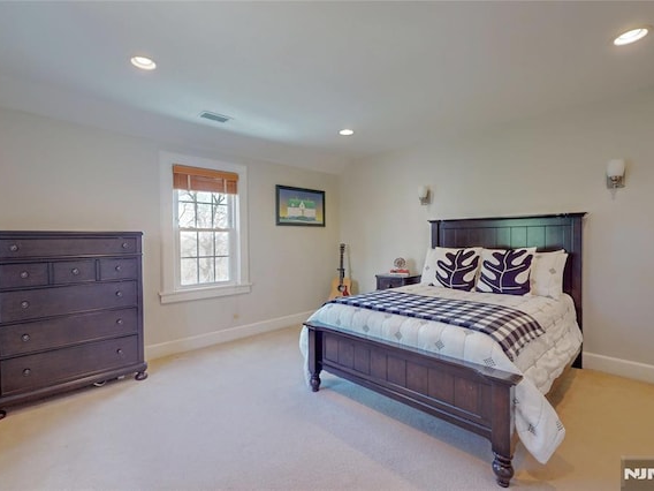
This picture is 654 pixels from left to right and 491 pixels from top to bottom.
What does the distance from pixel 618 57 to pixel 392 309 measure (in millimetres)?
2369

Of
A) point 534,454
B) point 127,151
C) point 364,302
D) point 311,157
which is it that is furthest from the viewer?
point 311,157

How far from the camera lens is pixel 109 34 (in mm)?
2011

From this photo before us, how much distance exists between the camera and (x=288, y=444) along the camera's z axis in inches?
81.4

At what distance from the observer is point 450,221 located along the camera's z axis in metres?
4.10

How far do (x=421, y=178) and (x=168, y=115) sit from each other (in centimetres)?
306

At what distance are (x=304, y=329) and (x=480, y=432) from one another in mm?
1574

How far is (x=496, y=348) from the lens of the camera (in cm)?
190

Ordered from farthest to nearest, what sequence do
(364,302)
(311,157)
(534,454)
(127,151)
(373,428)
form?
(311,157), (127,151), (364,302), (373,428), (534,454)

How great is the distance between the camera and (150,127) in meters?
3.40

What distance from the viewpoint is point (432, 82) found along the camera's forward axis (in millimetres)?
2692

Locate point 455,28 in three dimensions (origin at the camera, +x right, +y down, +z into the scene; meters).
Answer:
(0.76, -1.28, 2.00)

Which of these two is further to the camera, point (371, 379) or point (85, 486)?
point (371, 379)

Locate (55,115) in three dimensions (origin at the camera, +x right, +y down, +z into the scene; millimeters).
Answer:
(-2368, -1131, 2938)

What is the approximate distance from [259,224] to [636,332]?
4.08m

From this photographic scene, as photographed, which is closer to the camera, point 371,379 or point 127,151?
point 371,379

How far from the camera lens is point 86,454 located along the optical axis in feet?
6.48

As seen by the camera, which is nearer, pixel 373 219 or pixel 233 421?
pixel 233 421

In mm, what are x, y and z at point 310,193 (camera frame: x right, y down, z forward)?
(-254, -793, 5104)

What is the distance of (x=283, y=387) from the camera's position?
2846 mm

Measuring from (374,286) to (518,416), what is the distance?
10.8ft

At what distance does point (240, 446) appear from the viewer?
2045mm

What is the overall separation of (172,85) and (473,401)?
3.09 m
